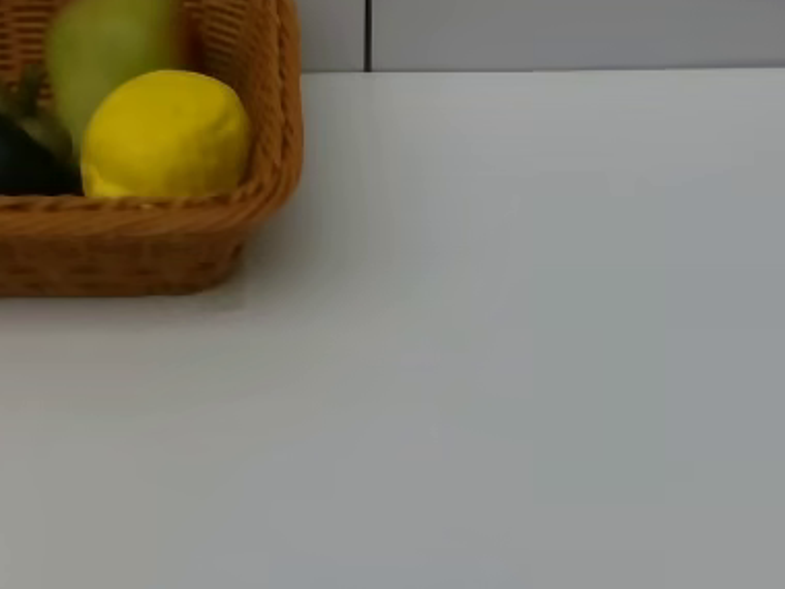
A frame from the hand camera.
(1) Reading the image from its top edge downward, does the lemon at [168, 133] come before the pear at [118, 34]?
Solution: No
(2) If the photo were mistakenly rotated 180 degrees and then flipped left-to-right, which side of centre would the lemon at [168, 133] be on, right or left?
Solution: Left
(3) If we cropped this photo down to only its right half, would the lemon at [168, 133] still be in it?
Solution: No
